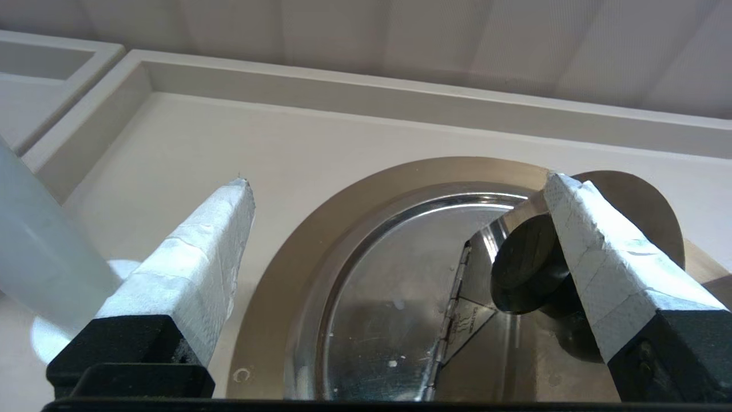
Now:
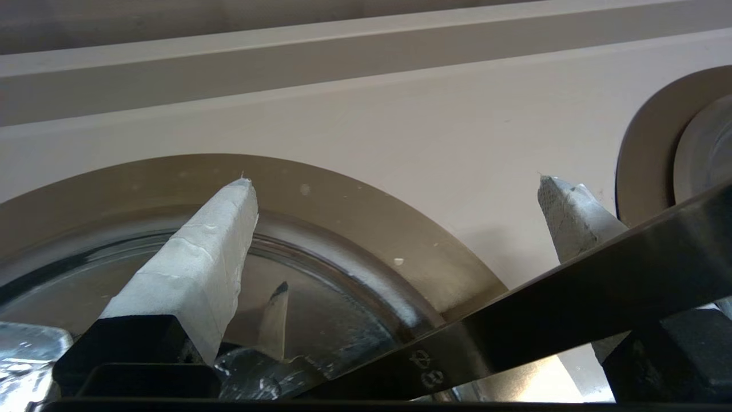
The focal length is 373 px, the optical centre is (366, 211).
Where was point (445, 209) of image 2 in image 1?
out of view
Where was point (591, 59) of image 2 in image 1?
out of view
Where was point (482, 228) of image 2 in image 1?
out of view
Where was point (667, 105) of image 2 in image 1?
out of view
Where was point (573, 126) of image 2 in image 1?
out of view
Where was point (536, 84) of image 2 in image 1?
out of view
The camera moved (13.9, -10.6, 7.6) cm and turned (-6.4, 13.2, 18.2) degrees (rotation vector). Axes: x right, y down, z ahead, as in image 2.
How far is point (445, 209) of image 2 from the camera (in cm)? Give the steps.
In image 1: out of view, so can't triangulate
Estimated depth ≈ 18.6 cm
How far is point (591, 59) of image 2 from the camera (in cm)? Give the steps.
In image 1: out of view, so can't triangulate
Estimated depth ≈ 24.6 cm
